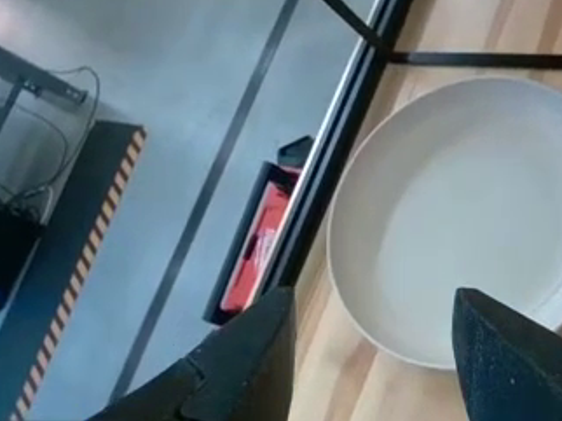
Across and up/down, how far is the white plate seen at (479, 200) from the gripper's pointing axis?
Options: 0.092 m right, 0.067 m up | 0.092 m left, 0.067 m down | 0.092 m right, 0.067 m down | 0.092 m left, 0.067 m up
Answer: 0.092 m right, 0.067 m down
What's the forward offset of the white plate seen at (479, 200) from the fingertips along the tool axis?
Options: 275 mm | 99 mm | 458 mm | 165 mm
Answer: 275 mm
